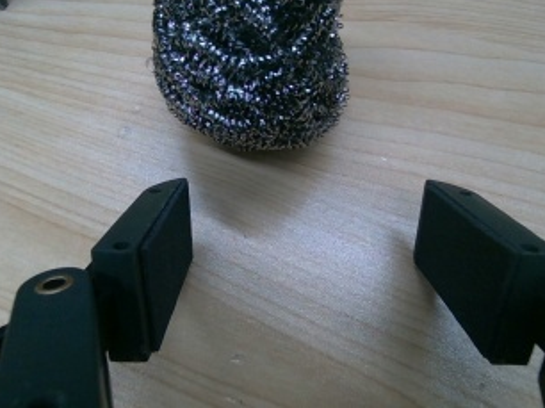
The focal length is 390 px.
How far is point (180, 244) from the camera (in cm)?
8.5
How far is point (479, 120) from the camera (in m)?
0.13
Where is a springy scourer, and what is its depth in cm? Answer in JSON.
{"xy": [250, 61], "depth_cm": 8.9}
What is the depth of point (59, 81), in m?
0.14
